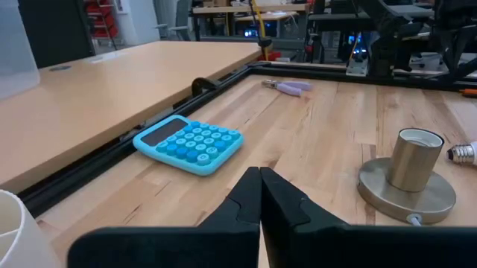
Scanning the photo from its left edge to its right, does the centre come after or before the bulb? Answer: before
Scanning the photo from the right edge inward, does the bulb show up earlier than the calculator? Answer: yes
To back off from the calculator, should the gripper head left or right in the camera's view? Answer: right
